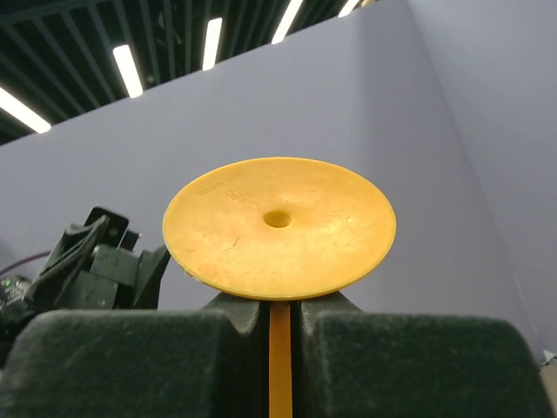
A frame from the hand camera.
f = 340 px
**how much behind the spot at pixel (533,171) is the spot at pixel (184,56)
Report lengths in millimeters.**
2275 mm.

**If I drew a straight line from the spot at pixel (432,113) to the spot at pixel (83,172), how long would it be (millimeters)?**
745 mm.

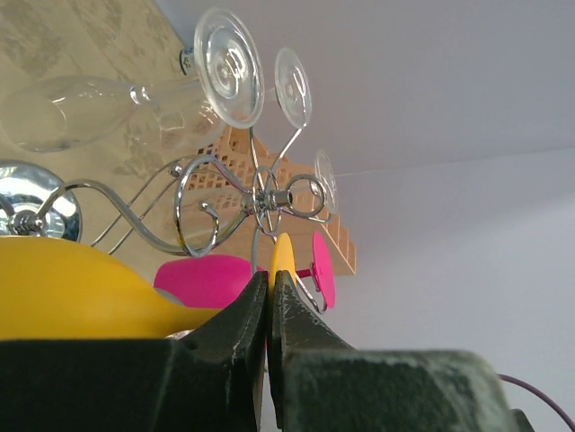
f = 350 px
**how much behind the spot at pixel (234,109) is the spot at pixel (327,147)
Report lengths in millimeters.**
801 mm.

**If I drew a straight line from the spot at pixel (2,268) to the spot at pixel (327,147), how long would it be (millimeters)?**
934 mm.

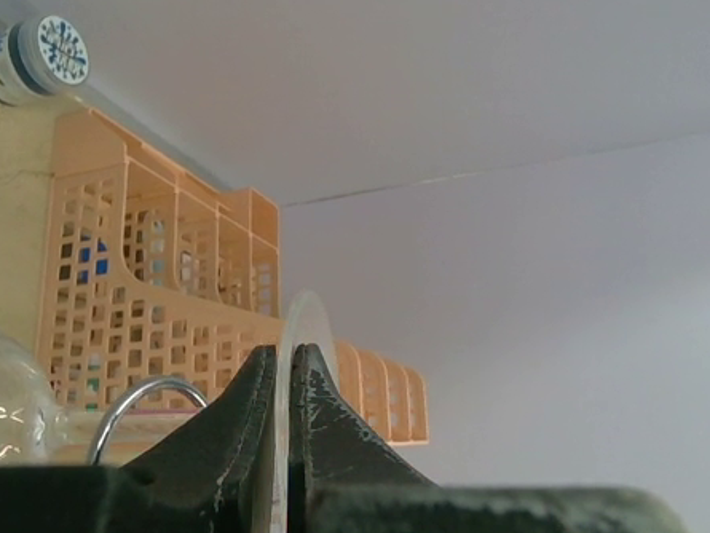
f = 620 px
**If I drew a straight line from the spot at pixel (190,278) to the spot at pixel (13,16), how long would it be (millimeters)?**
300 mm.

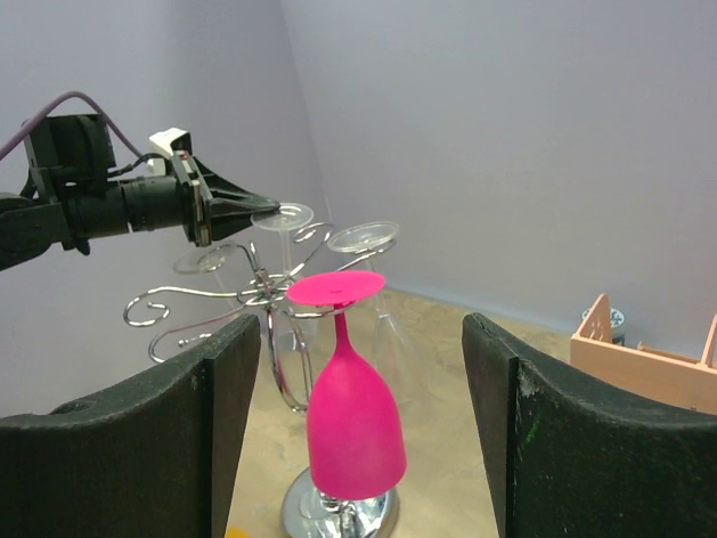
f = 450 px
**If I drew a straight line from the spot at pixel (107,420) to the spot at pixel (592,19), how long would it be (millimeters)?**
696 mm.

